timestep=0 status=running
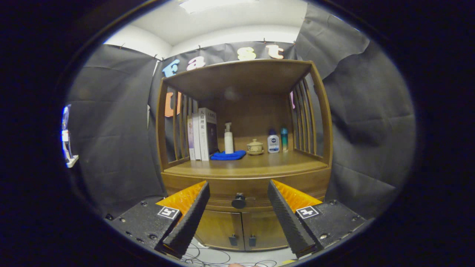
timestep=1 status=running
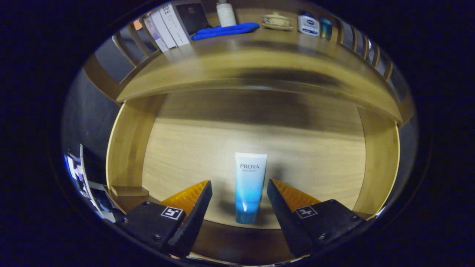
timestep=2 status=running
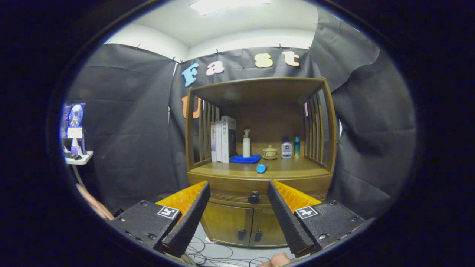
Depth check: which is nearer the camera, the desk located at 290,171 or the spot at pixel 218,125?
The desk located at 290,171
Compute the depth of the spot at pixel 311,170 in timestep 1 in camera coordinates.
6 inches
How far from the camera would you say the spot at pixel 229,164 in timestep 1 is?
7 inches
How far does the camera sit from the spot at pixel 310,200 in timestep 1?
3 inches
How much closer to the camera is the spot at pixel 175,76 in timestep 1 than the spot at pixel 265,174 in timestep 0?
8 inches
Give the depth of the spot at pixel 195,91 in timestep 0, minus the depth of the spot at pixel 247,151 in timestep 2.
-6 inches
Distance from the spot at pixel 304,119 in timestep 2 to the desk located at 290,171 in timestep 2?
15 inches
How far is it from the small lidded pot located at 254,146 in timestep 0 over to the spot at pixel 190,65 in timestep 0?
52 inches
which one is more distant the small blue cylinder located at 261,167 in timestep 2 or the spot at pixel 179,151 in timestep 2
The spot at pixel 179,151 in timestep 2
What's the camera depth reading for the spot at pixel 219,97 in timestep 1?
9 inches
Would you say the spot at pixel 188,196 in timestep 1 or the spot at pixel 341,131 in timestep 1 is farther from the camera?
The spot at pixel 341,131 in timestep 1
